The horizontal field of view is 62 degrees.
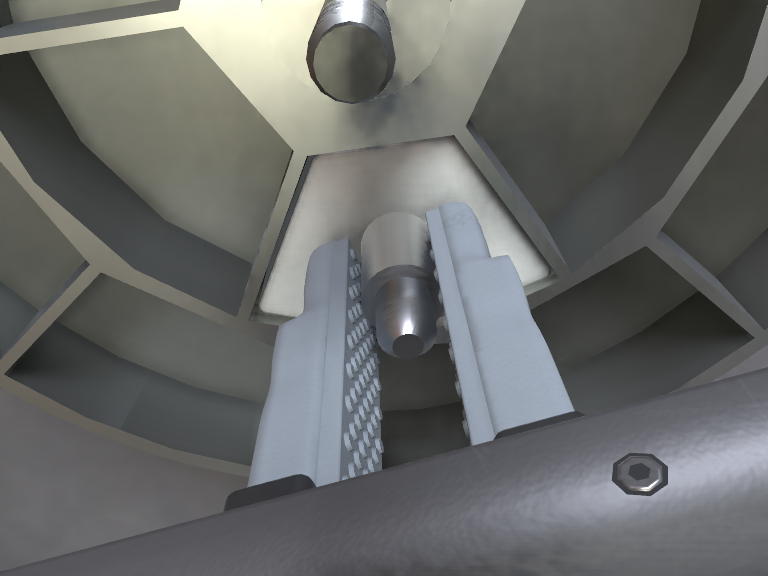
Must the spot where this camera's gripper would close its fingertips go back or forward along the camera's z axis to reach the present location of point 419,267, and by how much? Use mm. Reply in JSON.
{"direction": "back", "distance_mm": 21}

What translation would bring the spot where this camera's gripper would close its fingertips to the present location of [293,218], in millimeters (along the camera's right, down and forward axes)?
(-25, -10, 0)

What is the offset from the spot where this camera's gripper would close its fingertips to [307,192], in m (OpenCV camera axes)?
(-0.022, -0.015, -0.003)

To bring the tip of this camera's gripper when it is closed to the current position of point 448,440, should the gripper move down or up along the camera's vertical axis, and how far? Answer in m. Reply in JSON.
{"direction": "down", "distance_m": 0.056}

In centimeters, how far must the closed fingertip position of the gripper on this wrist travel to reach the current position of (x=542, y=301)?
4.0

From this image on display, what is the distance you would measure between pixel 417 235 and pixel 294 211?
0.031 meters

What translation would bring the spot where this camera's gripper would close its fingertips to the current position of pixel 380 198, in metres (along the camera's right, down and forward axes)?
(-0.005, -0.014, -0.002)

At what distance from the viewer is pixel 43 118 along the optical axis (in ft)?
0.505

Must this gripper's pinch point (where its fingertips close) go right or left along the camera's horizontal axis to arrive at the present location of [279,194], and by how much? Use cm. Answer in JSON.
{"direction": "left", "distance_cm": 2.8}

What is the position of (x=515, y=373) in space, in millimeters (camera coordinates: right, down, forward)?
(19, 12, 91)

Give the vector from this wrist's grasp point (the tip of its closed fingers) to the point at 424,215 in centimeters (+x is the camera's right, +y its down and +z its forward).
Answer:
(0.6, -1.0, 0.1)

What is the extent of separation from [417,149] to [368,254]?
2.6 cm

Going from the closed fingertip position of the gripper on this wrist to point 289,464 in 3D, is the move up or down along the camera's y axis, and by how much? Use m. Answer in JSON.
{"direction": "down", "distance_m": 0.032}

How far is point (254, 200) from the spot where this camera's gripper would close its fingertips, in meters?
0.050

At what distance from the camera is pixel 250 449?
19.8 centimetres

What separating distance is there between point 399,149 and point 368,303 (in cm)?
3.6

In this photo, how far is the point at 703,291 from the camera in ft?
0.535

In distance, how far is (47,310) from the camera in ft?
0.530

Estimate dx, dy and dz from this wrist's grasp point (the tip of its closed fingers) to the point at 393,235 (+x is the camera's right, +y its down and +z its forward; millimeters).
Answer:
(-2, -5, -10)

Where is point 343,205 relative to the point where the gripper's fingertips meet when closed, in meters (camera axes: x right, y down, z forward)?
(-0.013, -0.013, -0.001)
